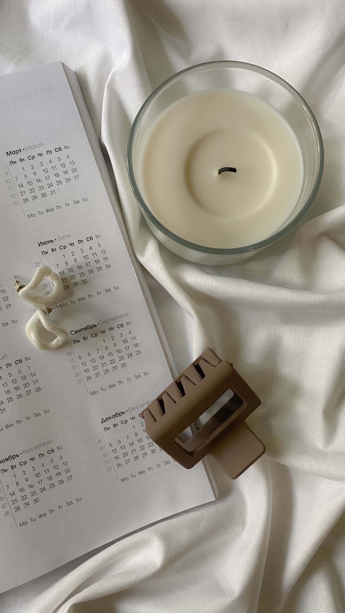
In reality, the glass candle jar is 91 millimeters wide.
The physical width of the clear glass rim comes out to 85 millimeters.
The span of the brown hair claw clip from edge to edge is 46 millimeters.
